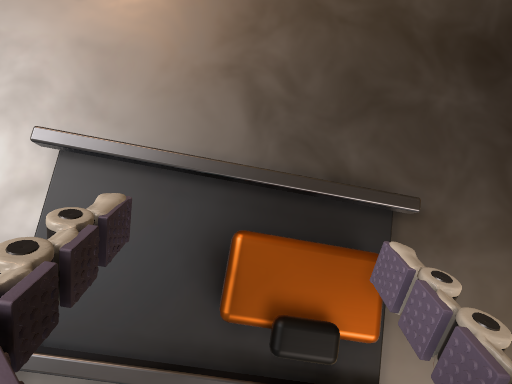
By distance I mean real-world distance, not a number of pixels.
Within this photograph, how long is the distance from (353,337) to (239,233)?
0.08m

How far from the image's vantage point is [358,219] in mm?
209

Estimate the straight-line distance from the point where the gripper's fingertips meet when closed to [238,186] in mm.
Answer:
63

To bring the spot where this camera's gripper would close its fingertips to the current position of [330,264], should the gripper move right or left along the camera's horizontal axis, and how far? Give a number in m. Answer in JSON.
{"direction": "right", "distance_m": 0.041}

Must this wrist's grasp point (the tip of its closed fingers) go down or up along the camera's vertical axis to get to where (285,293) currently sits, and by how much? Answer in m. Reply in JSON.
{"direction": "down", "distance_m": 0.032}

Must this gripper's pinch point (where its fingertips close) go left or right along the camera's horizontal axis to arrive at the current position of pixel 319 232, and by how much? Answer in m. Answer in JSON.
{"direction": "right", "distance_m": 0.041}

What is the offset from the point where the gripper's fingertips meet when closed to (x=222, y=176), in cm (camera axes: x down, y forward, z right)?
(-3.2, 4.3, -2.1)

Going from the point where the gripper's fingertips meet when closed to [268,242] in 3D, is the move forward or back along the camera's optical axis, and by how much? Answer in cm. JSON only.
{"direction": "forward", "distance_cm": 2.5}

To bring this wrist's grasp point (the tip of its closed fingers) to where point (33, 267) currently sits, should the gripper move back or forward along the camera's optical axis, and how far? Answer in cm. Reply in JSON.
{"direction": "back", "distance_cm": 6.1}

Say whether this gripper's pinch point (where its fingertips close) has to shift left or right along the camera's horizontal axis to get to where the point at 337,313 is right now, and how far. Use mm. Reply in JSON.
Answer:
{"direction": "right", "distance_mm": 43}

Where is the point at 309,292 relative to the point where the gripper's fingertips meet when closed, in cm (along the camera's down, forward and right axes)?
(3.2, 2.3, 2.8)

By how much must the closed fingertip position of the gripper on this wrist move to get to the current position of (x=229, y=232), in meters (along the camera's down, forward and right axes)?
(0.003, 0.050, -0.017)

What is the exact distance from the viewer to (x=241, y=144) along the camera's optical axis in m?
0.22

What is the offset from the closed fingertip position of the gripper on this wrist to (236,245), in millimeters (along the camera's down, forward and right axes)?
(7, 24, -11)

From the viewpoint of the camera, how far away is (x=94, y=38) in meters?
0.22

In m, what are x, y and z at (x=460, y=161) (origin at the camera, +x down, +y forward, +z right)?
(-0.022, 0.233, 0.151)

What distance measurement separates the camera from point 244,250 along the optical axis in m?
0.17

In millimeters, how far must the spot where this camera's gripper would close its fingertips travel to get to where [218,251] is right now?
55

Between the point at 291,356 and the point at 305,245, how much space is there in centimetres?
5.6

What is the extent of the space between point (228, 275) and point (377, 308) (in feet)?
0.28
